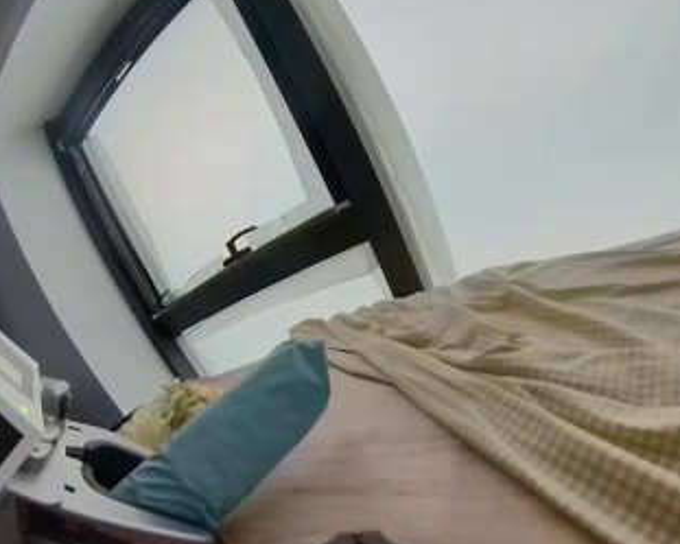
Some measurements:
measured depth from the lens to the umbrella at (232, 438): 18 cm
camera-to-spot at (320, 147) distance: 74 cm
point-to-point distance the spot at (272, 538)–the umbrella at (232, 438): 7 cm
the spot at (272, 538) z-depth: 15 cm
